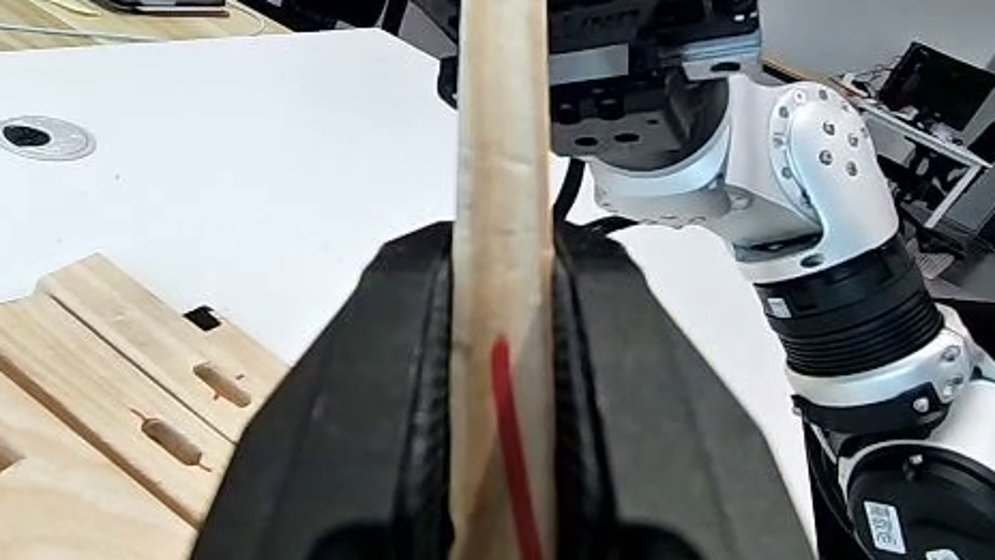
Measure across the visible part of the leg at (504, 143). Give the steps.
Real span ≈ 1.1 cm
Endpoints: (459, 143), (547, 143)
Apparent span = 547 - 459 = 88 px
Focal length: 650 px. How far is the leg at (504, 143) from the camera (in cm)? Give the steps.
Depth = focal length × real span / apparent span = 650 × 1.1 / 88 = 8.1 cm
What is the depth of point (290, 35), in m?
0.837
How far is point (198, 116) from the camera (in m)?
0.554
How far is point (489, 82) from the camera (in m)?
0.082
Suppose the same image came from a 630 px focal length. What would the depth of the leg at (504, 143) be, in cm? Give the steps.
Depth = focal length × real span / apparent span = 630 × 1.1 / 88 = 7.9 cm
